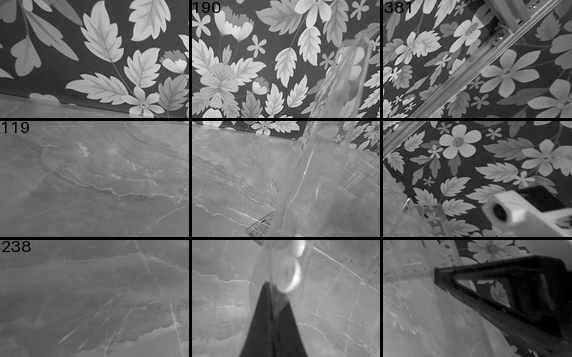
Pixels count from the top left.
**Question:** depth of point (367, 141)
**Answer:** about 0.666 m

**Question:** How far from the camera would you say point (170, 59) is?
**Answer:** about 0.326 m

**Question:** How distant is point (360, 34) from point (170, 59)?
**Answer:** about 0.352 m

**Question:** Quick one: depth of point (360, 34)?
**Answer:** about 0.388 m

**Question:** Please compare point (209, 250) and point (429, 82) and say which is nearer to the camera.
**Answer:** point (209, 250)

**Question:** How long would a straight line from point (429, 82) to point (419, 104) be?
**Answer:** about 0.067 m

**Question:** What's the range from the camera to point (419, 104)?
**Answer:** about 0.595 m

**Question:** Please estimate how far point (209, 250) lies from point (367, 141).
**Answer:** about 0.594 m

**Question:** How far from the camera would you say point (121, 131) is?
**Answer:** about 0.319 m

